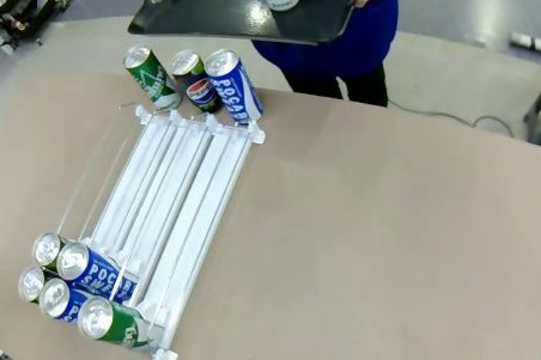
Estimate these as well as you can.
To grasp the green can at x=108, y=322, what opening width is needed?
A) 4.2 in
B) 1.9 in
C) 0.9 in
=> B
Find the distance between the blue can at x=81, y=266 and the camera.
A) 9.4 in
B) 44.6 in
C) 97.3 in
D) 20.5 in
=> D
